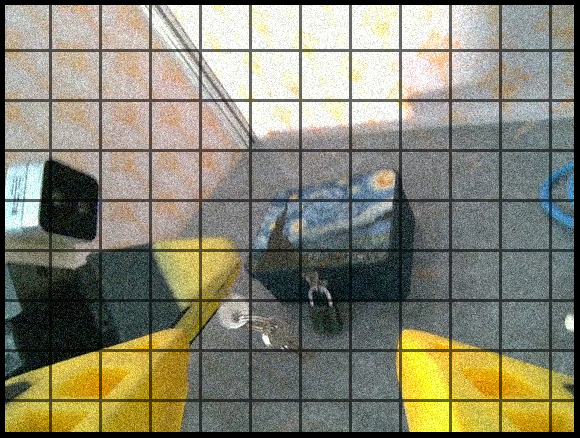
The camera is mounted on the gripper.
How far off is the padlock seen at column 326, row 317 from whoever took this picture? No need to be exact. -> Roughly 37 cm.
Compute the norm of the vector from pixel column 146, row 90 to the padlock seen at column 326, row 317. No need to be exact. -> Roughly 60 cm.
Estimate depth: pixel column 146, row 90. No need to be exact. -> Roughly 71 cm.
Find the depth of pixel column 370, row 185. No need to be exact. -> Roughly 39 cm.
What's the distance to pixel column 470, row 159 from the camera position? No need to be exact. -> Roughly 44 cm.
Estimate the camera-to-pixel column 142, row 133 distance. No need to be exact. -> Roughly 71 cm.
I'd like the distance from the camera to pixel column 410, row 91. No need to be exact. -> Roughly 55 cm.
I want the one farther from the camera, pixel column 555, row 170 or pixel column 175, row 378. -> Pixel column 555, row 170.
